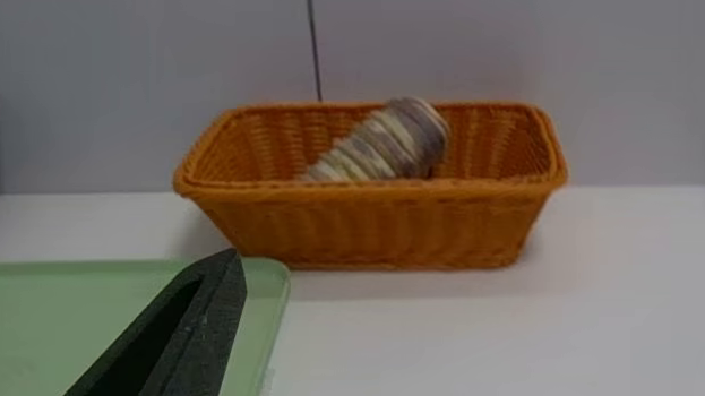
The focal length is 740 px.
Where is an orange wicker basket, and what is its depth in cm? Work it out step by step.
Position in the image: (450, 221)
Opposite edges: (174, 185), (558, 185)
Span in the image = 558 - 174 = 384 px
Real span: about 27.5 cm
Depth = focal length * real span / span in the image = 740 * 27.5 / 384 = 53.0 cm
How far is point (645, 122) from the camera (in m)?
0.693
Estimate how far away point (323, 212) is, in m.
0.543
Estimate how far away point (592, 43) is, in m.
0.651
